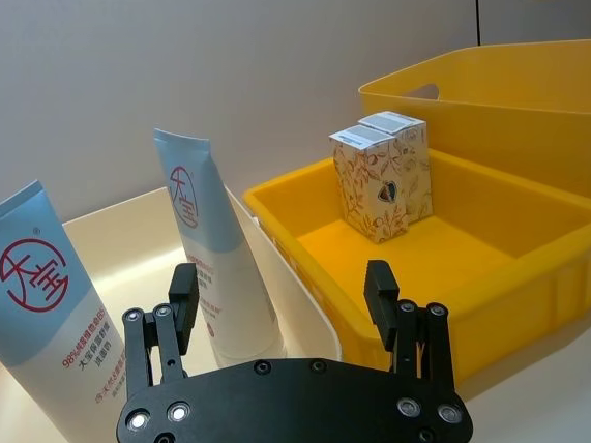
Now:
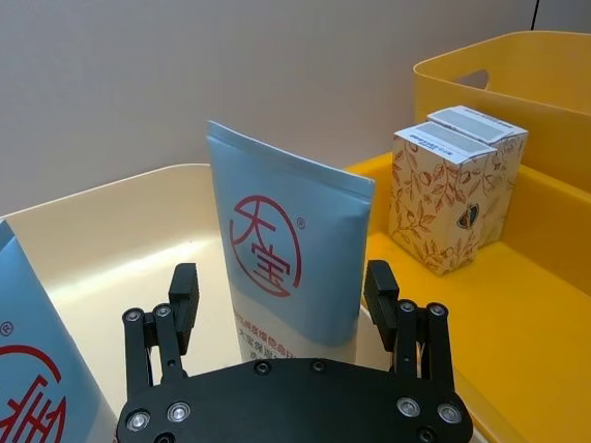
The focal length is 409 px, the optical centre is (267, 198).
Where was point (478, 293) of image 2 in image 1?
[405, 253]
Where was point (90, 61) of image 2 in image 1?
[109, 110]
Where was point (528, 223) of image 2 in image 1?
[445, 195]
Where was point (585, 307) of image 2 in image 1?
[487, 254]
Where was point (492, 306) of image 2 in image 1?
[413, 261]
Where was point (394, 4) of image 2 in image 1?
[340, 42]
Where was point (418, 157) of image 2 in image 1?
[343, 151]
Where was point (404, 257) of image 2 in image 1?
[355, 234]
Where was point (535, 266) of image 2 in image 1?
[457, 230]
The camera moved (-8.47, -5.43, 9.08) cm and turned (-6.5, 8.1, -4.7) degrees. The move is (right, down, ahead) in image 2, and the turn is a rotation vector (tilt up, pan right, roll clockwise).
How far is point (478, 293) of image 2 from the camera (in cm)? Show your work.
Match in image 1: (405, 253)
Lens distortion: small
Corrected for the turn = (405, 253) rotated by (6.5, -8.1, 4.7) degrees = (339, 213)
Shift in x = 339 - 478 = -139 px
Pixels from centre = 339 - 267 = 72 px
Depth = (focal length * move right - pixels from centre * move ahead) / shift = (409 * (-8.47) - 72 * 9.08) / (-139) = (-3464.23 - 653.76) / (-139) = -4117.99 / (-139) = 29.6 cm
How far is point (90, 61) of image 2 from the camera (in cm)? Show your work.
Match in image 1: (109, 110)
Lens distortion: small
Corrected for the turn = (109, 110) rotated by (6.5, -8.1, 4.7) degrees = (42, 35)
Shift in x = 42 - 90 = -48 px
Pixels from centre = 42 - 267 = -225 px
Depth = (focal length * move right - pixels from centre * move ahead) / shift = (409 * (-8.47) - (-225) * 9.08) / (-48) = (-3464.23 - (-2043)) / (-48) = -1421.23 / (-48) = 29.6 cm
